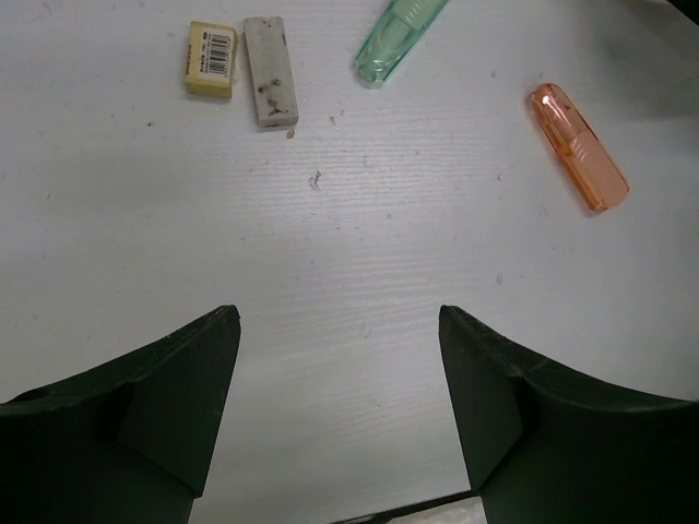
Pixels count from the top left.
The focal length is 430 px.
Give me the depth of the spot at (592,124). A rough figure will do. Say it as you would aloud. Twenty-seven centimetres
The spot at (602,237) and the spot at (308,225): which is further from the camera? The spot at (602,237)
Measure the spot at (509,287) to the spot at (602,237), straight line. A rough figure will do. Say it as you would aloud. Seven centimetres
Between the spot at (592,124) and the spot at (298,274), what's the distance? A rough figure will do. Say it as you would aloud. Twenty-one centimetres
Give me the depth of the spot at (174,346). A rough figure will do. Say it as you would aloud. Ten centimetres
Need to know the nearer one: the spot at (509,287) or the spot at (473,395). The spot at (473,395)
